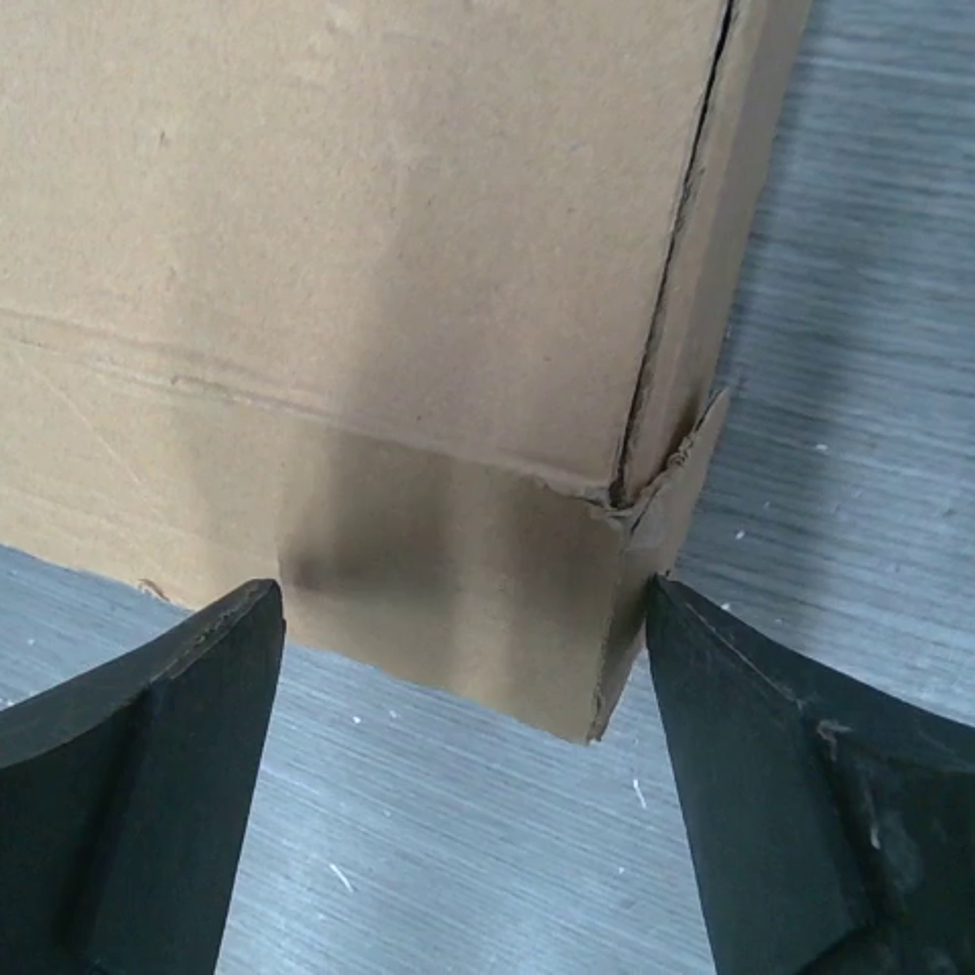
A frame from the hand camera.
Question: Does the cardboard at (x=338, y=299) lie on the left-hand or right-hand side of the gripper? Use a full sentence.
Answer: To bring the tool in line with the cardboard, nudge it left.

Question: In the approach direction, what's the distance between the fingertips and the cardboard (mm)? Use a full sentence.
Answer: Depth-wise, along the approach, the cardboard lies in front of the fingers by 23 mm.

